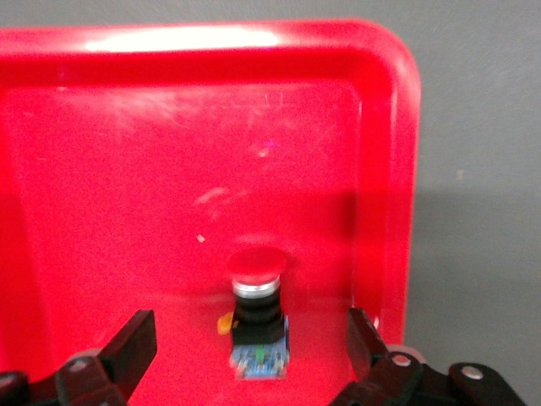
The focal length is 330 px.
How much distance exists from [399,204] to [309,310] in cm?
9.7

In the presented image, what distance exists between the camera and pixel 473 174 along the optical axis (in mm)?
204

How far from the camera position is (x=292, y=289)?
22.2 centimetres

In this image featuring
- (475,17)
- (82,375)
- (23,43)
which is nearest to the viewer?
(82,375)

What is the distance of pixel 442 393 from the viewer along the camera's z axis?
0.320 feet

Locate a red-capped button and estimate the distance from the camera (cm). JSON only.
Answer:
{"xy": [258, 309], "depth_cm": 19.6}

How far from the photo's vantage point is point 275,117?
0.642ft

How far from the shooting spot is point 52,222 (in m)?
0.213

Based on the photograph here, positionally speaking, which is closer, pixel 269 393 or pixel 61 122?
pixel 61 122

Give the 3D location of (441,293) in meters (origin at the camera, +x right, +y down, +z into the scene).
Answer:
(0.115, 0.059, 0.222)

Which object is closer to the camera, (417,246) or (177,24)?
(177,24)

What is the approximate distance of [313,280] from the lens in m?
0.220

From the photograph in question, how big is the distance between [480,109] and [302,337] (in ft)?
0.611

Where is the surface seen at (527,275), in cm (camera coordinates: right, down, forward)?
(17.2, 4.6, 21.9)

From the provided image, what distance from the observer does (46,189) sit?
20.8 cm

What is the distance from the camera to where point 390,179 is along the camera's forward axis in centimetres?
17.8

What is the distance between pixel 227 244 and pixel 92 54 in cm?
13.0

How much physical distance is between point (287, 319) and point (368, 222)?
8.3 cm
